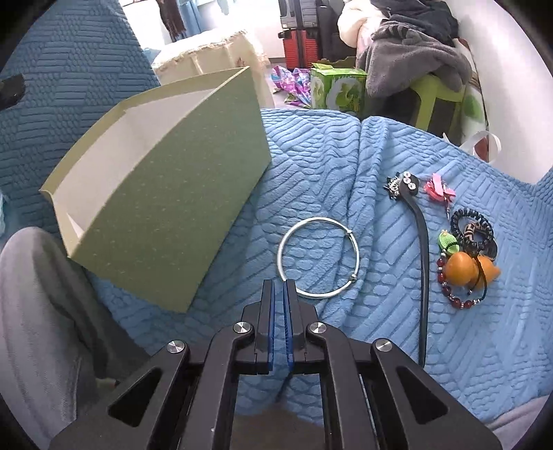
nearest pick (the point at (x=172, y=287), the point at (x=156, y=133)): The point at (x=172, y=287)
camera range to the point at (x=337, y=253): 0.155 meters
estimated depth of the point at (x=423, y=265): 0.138 meters
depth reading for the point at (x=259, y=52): 0.571 meters
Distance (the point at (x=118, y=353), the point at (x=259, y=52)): 0.884 meters
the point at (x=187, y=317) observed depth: 0.152 meters
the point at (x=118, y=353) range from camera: 0.138 meters
